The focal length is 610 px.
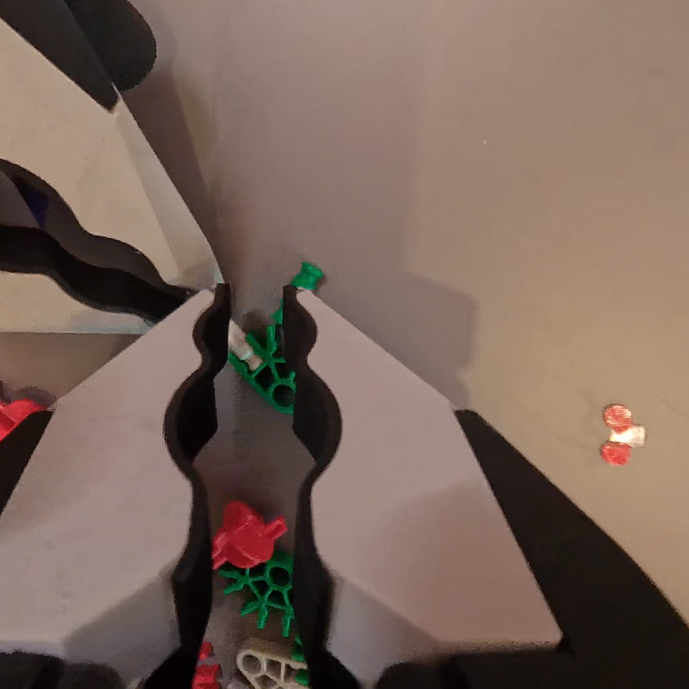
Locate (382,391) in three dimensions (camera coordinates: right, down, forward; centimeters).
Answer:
(0.5, 0.7, 10.1)

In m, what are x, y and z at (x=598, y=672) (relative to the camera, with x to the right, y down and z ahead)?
(0.024, 0.033, 0.065)

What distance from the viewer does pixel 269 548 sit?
0.17 metres

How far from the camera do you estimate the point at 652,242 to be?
0.15 meters

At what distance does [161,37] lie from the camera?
0.16m

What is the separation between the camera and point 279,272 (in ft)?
0.54

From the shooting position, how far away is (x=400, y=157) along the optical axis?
15.4 centimetres

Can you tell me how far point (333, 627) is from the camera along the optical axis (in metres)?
0.07

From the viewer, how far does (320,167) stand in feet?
0.52

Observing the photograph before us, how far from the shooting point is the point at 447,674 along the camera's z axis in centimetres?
6.4

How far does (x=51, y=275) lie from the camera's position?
4.84 inches

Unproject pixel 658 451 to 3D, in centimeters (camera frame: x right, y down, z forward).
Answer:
(7.2, 2.5, 15.8)
